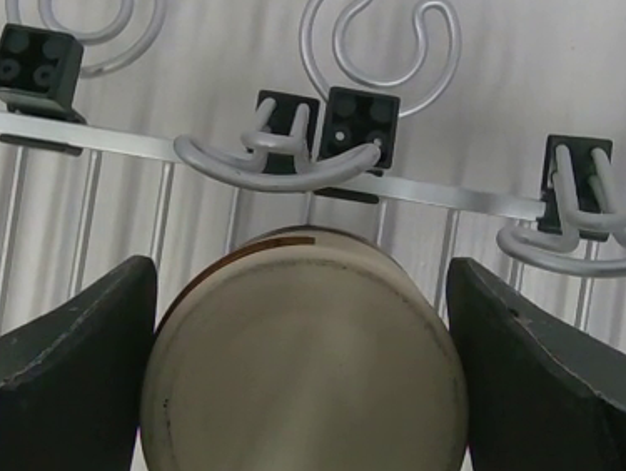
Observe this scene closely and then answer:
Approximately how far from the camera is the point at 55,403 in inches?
2.89

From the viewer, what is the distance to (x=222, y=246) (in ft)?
0.837

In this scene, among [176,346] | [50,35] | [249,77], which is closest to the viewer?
[176,346]

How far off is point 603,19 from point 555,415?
0.762ft

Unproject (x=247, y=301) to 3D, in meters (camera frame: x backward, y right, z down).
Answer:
(-0.109, -0.011, 0.011)

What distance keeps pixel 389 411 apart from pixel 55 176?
18.5 cm

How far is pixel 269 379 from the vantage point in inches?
4.32

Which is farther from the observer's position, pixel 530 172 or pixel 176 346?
pixel 530 172

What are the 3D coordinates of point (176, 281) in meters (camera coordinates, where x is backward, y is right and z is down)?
(-0.256, -0.053, 0.017)

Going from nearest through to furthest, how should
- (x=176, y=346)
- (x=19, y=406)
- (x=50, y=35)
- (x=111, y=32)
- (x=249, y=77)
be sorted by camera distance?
(x=19, y=406), (x=176, y=346), (x=50, y=35), (x=111, y=32), (x=249, y=77)

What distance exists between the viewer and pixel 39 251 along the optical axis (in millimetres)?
254

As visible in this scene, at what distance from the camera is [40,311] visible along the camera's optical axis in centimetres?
25.5

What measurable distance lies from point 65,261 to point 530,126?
189mm

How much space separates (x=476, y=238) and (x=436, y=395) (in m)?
0.187

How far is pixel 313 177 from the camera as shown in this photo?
14.2 cm

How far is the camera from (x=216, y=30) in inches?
9.84

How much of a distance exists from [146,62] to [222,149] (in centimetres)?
4.5

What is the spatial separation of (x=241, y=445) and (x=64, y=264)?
0.169m

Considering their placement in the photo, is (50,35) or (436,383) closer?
(436,383)

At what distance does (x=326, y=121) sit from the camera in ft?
0.561

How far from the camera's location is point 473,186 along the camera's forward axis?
256 mm

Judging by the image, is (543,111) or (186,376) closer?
(186,376)

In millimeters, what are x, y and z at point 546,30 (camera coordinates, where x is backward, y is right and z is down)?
(-253, 93, -81)
